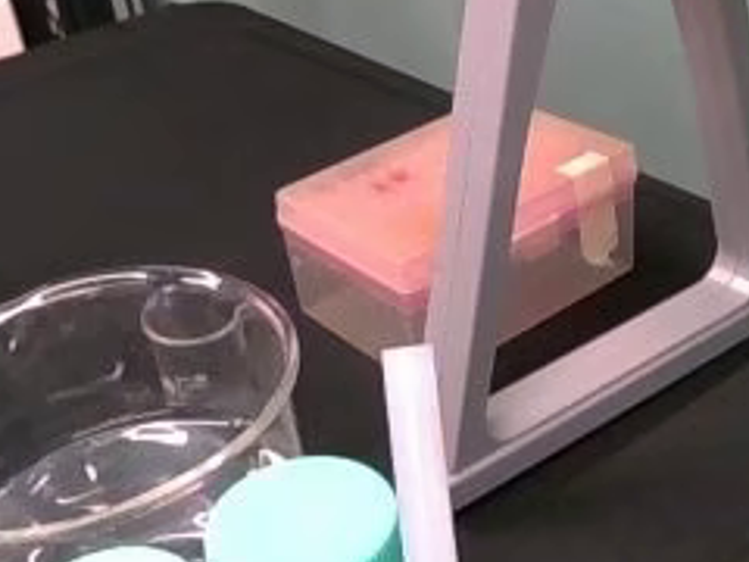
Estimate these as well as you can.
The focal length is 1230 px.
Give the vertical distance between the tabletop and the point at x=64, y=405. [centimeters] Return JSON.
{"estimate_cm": 9.6}

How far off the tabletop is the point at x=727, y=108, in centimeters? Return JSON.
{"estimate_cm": 8.8}

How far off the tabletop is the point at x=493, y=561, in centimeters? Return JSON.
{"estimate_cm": 0.0}

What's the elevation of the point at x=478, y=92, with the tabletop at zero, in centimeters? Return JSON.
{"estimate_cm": 12.9}

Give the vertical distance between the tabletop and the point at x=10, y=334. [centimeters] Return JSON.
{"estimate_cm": 11.4}

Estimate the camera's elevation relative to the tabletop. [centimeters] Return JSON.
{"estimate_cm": 26.8}

